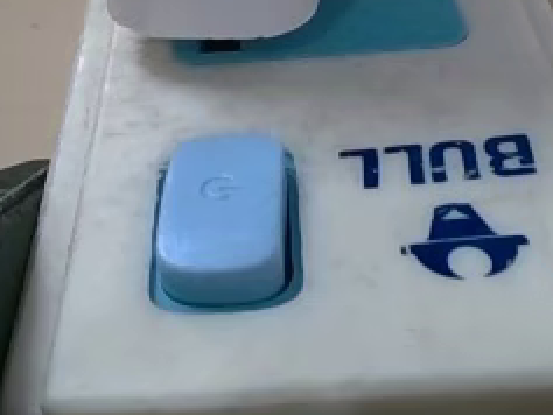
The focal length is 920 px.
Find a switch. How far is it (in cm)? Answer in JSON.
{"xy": [220, 243], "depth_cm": 7.1}
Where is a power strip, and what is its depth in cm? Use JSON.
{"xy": [491, 350], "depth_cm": 6.6}
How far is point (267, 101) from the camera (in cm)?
8.8
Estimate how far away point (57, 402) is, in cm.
6.5
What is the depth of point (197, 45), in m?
0.096
